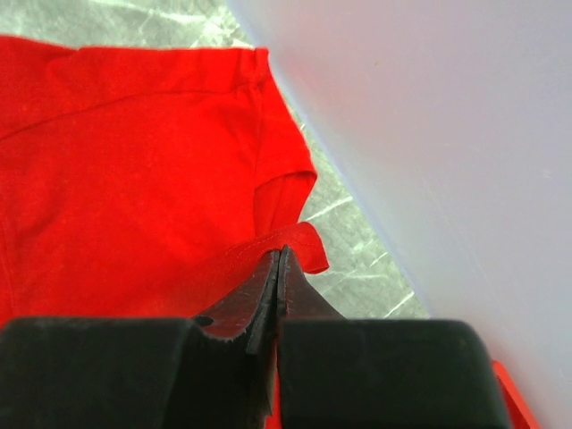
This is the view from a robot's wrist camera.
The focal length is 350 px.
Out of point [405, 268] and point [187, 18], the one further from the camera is point [405, 268].
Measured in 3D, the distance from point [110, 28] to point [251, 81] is 11 cm.
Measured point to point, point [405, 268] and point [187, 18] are 34 cm apart.
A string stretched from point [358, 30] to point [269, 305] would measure 23 cm.
